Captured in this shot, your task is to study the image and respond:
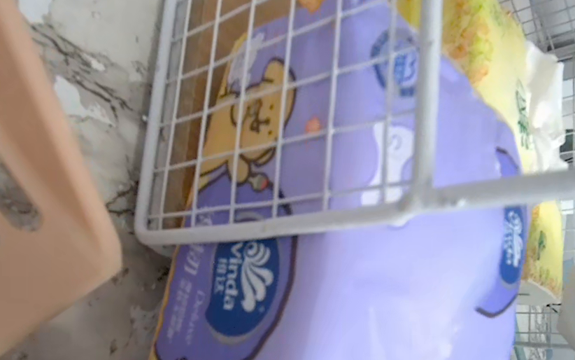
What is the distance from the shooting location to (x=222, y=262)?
0.102m

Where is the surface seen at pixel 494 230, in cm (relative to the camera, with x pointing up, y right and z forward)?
(-1.2, 4.9, 11.9)

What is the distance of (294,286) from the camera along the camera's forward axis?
0.299 ft

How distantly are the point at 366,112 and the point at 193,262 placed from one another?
1.92 inches

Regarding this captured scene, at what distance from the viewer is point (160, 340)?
0.341ft

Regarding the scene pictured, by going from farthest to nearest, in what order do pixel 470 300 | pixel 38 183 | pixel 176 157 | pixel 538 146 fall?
1. pixel 538 146
2. pixel 176 157
3. pixel 470 300
4. pixel 38 183

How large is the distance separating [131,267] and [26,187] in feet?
0.138

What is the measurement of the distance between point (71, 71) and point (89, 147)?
18mm

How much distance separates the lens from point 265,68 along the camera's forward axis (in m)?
0.118

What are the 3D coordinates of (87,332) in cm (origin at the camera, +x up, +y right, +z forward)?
(-3.7, -5.1, 11.3)

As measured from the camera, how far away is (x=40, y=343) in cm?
10.2

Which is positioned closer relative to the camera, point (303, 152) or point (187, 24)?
point (303, 152)

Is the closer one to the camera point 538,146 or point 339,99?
point 339,99

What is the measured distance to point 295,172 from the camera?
10.1 centimetres

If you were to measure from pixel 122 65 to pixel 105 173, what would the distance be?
3.0 cm

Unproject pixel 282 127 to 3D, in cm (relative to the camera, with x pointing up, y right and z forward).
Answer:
(1.0, -0.1, 10.7)

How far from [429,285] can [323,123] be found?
0.040 metres

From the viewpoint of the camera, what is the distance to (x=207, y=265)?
10.4cm

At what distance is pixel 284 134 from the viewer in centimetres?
10.6

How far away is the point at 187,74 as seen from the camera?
0.442ft

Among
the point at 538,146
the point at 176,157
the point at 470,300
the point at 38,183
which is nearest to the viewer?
the point at 38,183
